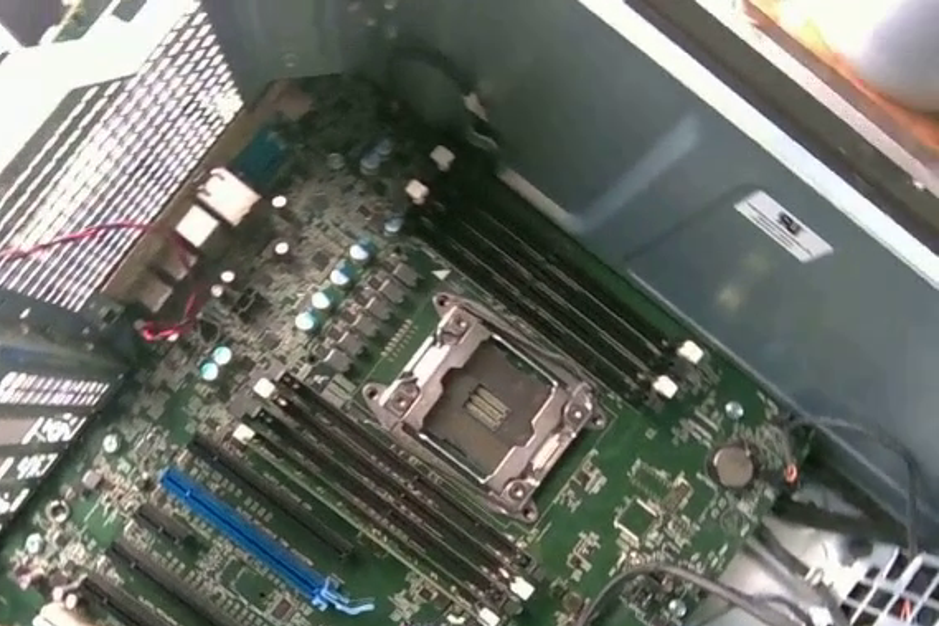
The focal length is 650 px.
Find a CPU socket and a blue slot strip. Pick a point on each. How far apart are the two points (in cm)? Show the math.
CPU socket: at (479, 400), depth ≈ 31.4 cm
Blue slot strip: at (302, 578), depth ≈ 30.1 cm
Gap across the image ≈ 11.7 cm
Depth gap = 31.4 − 30.1 = 1.3 cm
Total distance = √(gap across the image² + depth gap²) = √(11.7² + 1.3²) = 11.8 cm
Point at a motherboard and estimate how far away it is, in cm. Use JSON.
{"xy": [419, 413], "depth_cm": 30.5}
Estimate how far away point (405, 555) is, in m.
0.28
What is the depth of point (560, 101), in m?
0.24
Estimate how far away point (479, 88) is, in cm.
26.5
